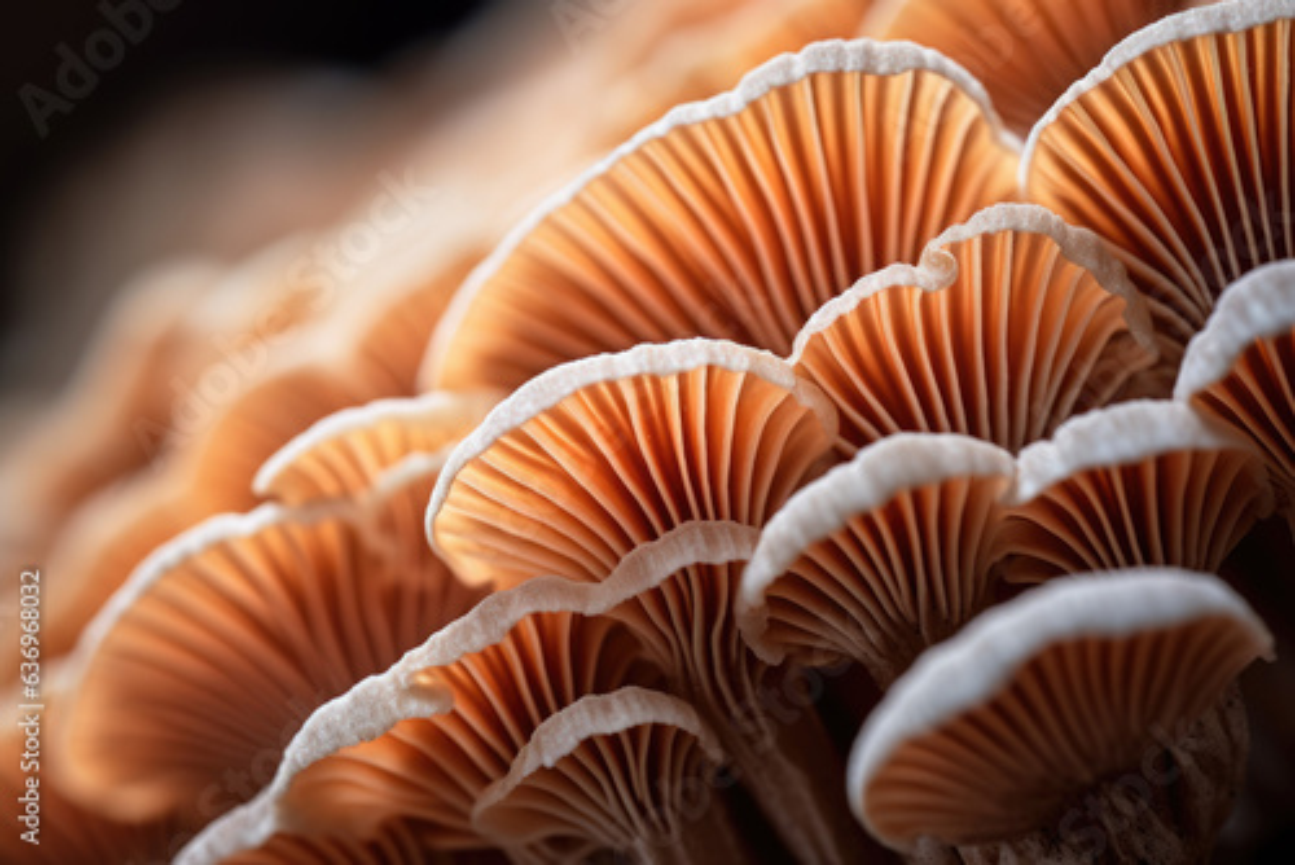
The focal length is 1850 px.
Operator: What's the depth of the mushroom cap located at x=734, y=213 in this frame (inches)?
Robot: 4.5 inches
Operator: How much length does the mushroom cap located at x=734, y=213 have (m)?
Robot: 0.038 metres
